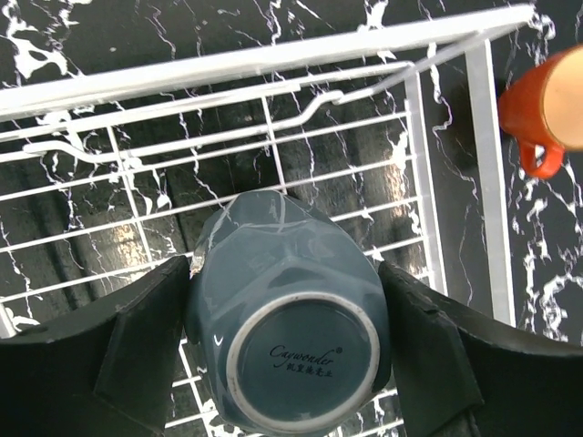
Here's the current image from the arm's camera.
Question: Please tell me the depth of the spot at pixel <282, 287> as seen from the camera. (in m)
Answer: 0.103 meters

Question: Figure out whether the spot at pixel <396, 299> or the spot at pixel <496, 323> is nearer the camera.
Answer: The spot at pixel <496, 323>

Question: Please identify which of the spot at pixel <93, 15> and the spot at pixel <473, 303> is nearest the camera.
Answer: The spot at pixel <93, 15>

Question: Please give distance of the spot at pixel <93, 15> from the spot at pixel <318, 367>. (in m)
Answer: 0.238 meters

Question: Of the spot at pixel <318, 367> and the spot at pixel <397, 245>, which sits deeper in the scene?
Answer: The spot at pixel <397, 245>

